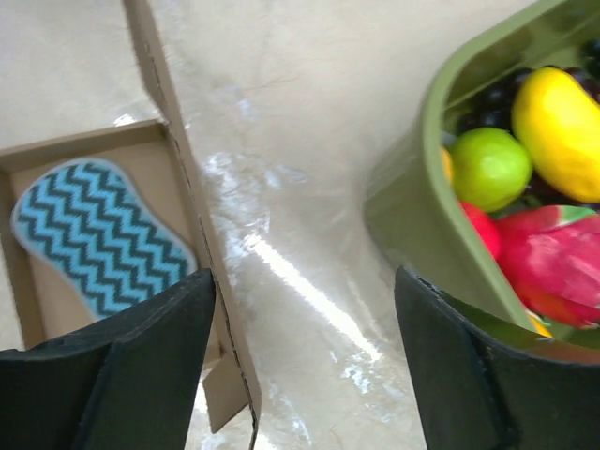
> If the yellow mango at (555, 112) were moved to the opposite side of the gripper, would it then be to the right of the gripper from the camera's view? Return JSON.
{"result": "no"}
> If the gripper moved right, as seen from its wrist camera, would that carry it toward the yellow mango? Return JSON.
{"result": "yes"}
